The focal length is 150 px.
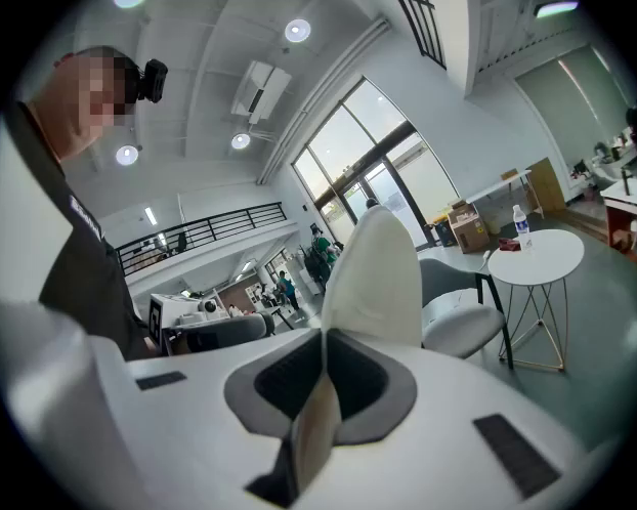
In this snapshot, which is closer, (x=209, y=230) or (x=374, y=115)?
(x=374, y=115)

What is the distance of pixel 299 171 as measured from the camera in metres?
4.680

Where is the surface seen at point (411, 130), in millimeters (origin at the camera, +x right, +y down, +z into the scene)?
(1893, -2575, 2381)

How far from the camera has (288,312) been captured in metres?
5.678

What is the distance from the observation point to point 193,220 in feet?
11.714

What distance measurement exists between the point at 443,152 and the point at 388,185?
1.379 meters

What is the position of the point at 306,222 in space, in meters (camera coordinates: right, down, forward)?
(-0.371, -1.012, 4.801)

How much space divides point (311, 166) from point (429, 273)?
14.994 feet

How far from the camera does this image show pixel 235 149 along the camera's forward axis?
407.2cm

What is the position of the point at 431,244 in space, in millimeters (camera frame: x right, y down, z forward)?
(2526, -238, 2998)

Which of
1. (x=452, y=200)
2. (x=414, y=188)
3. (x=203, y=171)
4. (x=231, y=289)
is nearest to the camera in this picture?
(x=452, y=200)

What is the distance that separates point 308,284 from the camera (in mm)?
5082

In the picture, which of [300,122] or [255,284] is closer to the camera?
[300,122]

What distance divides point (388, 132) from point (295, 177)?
293.5cm

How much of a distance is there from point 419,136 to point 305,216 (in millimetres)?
3639

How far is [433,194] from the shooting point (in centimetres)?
266.4

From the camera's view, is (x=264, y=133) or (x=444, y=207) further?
(x=264, y=133)

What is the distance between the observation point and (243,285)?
766.9 centimetres

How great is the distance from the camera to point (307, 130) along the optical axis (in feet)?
11.800

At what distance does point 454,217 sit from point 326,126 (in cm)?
388.6

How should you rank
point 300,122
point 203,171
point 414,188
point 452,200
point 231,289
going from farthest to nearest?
point 231,289
point 203,171
point 300,122
point 414,188
point 452,200

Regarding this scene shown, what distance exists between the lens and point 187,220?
349.6 cm

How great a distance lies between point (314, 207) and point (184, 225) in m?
3.755
